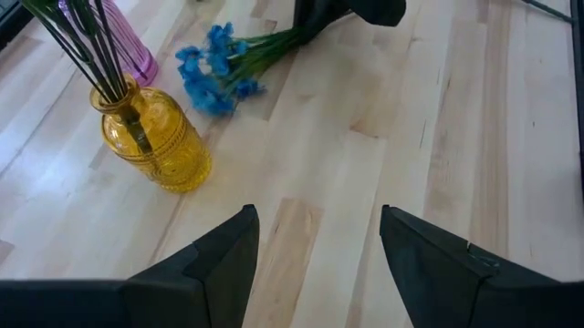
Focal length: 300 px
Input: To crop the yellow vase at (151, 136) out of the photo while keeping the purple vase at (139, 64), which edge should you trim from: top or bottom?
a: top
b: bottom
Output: b
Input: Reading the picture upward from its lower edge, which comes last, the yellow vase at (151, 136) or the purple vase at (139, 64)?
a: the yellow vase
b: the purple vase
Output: b
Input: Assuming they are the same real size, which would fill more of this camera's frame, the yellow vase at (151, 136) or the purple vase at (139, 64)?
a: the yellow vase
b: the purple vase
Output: a
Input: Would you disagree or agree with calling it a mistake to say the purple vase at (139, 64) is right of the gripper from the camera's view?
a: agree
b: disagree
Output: a
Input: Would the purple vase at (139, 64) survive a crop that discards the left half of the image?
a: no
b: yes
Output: a
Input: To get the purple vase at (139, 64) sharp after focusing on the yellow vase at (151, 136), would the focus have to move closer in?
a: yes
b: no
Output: b
